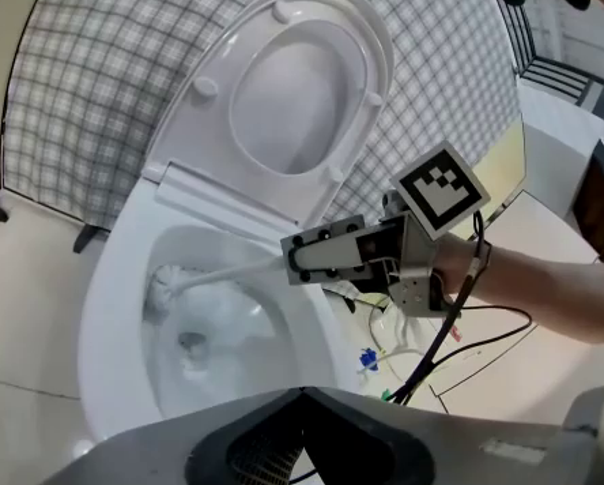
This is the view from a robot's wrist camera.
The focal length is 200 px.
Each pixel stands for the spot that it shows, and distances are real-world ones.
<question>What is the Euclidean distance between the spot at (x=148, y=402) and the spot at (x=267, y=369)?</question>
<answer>12.1 in</answer>
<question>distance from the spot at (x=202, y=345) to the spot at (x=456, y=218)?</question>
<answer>20.8 in</answer>
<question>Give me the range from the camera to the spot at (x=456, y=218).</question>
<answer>5.8 in</answer>
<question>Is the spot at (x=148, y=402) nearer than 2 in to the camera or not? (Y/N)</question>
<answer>N</answer>
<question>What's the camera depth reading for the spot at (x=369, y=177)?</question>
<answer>33.5 in</answer>
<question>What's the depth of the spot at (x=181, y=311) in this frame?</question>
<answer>14.3 in</answer>
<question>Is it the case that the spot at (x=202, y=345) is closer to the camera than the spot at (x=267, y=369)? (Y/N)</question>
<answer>N</answer>
